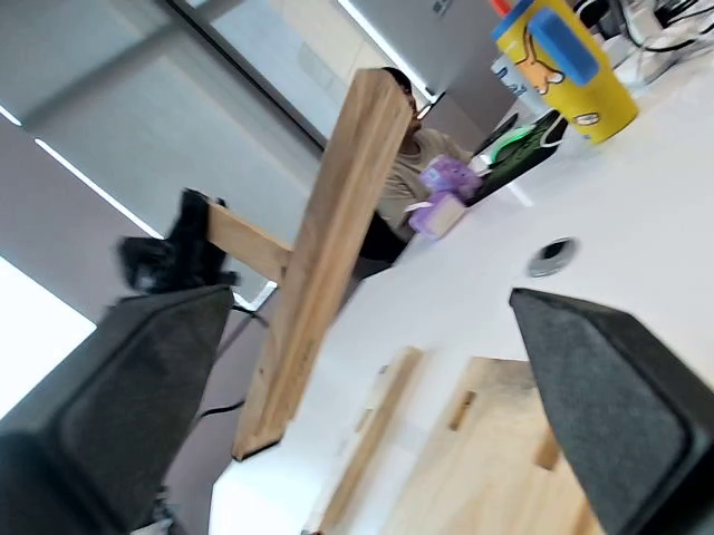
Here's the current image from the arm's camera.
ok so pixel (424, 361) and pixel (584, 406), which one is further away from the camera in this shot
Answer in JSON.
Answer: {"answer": "pixel (424, 361)"}
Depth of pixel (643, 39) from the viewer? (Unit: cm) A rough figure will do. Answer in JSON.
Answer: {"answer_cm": 47}
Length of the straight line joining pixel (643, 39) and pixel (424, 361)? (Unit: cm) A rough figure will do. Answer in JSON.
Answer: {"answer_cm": 55}
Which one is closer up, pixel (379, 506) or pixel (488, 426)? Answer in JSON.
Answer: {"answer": "pixel (488, 426)"}
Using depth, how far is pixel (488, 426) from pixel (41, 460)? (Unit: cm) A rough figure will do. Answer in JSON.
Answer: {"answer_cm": 24}
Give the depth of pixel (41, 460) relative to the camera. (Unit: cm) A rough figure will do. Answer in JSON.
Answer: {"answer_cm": 4}
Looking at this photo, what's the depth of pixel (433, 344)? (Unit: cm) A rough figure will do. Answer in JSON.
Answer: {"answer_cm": 42}
